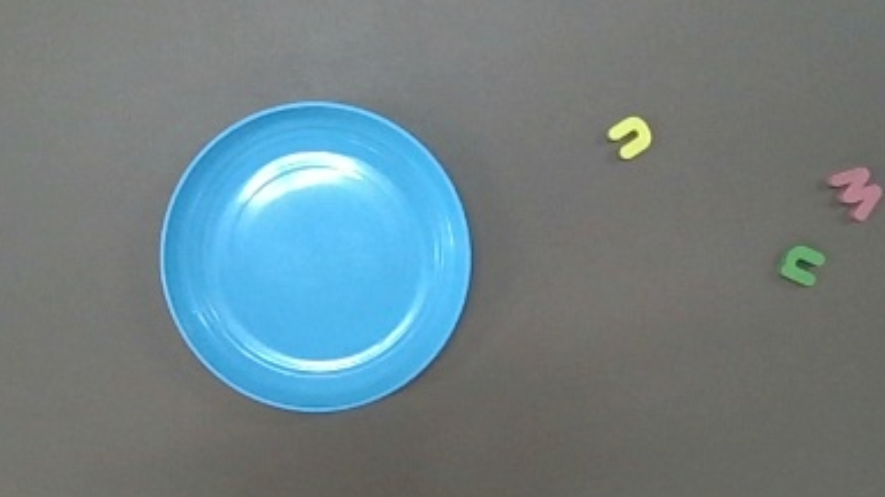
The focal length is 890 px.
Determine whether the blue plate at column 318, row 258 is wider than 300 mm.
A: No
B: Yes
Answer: A
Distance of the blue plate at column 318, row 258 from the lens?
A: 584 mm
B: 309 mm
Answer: A
